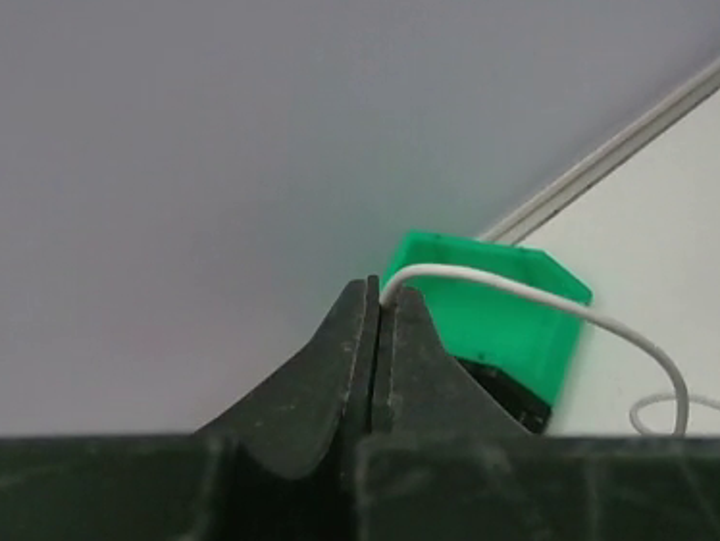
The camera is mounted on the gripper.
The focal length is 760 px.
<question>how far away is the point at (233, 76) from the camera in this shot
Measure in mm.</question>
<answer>559 millimetres</answer>
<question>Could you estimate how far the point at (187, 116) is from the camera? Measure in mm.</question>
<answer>560 millimetres</answer>
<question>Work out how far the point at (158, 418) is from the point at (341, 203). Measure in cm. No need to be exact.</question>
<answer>26 centimetres</answer>
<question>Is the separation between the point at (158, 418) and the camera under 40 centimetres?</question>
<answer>no</answer>
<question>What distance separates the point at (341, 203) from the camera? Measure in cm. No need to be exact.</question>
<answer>69 centimetres</answer>
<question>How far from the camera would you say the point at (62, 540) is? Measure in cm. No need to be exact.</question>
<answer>3 centimetres</answer>
